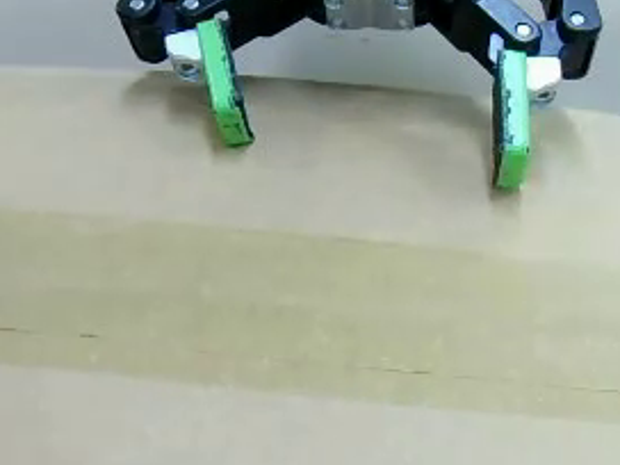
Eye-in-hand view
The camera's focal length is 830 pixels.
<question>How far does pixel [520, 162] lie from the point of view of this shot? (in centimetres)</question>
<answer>The camera is 23.7 centimetres from pixel [520, 162].</answer>
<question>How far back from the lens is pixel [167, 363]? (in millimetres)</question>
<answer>179 millimetres.</answer>
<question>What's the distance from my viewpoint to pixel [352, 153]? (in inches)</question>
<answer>The depth is 10.2 inches.</answer>
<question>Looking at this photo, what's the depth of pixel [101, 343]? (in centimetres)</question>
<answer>Pixel [101, 343] sits about 18.3 centimetres away.</answer>
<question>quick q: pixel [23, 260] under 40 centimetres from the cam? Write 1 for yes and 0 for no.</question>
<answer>1</answer>
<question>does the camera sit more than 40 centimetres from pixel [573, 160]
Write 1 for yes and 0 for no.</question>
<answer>0</answer>
